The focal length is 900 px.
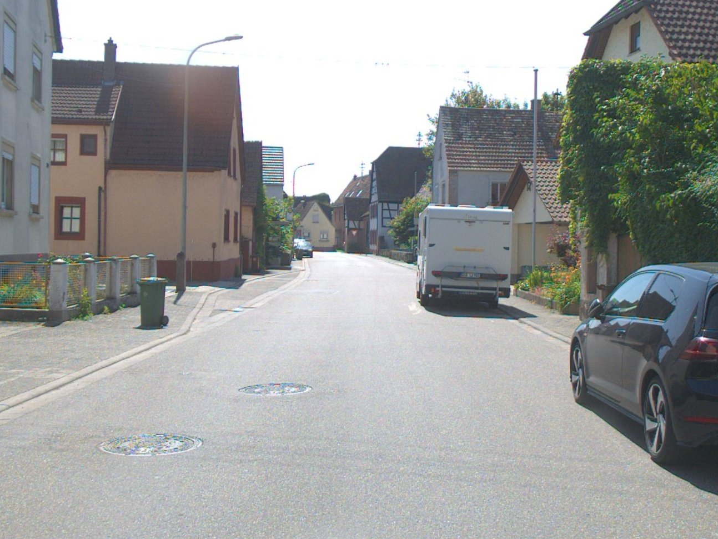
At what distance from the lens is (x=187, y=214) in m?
36.9

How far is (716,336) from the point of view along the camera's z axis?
625cm

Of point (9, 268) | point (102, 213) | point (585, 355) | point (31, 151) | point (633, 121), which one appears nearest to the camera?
point (585, 355)

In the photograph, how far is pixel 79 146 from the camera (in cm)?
3626

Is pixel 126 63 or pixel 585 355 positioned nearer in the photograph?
pixel 585 355

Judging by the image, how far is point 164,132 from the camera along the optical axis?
37.6 metres

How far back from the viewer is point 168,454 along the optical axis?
6.95m

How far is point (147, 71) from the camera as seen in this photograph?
39.4m

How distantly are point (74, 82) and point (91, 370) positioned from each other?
29782 mm

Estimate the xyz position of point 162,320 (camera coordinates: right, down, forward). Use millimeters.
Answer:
(-4022, 991, 18367)

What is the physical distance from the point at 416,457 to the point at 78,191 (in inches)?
1262

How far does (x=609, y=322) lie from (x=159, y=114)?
107 ft

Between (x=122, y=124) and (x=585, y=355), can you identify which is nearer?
(x=585, y=355)

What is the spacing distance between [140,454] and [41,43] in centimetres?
1866

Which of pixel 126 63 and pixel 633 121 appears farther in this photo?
pixel 126 63

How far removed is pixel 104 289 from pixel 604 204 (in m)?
11.2

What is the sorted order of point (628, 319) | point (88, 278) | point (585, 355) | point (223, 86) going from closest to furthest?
point (628, 319) → point (585, 355) → point (88, 278) → point (223, 86)

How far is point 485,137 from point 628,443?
49.1m

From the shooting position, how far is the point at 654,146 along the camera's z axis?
44.1 ft

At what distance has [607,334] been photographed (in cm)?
834

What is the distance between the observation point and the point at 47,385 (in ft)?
34.1

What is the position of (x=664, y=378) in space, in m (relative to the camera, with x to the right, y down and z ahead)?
(2.30, 0.78, 6.78)

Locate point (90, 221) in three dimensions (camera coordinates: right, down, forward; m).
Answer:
(-10.91, -1.85, 36.40)
